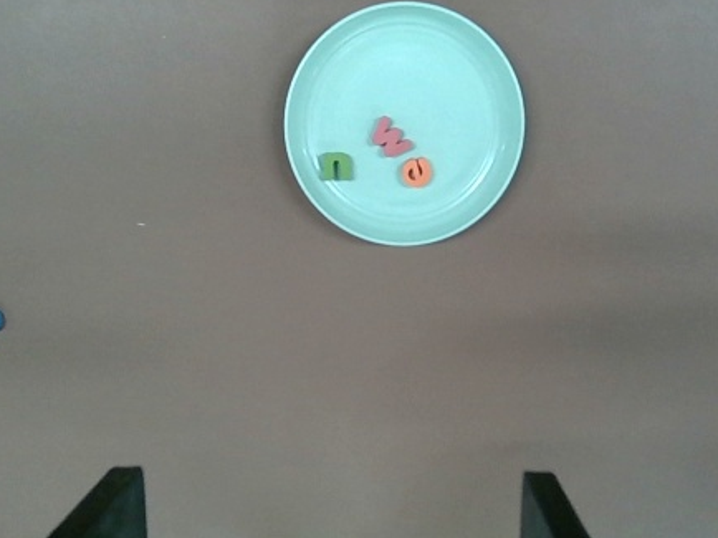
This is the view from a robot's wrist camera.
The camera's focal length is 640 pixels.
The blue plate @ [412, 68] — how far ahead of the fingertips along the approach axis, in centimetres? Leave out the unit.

39.2

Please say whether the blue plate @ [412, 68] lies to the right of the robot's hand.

yes

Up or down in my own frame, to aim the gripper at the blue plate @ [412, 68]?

up

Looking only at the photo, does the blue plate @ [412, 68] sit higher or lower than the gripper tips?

higher

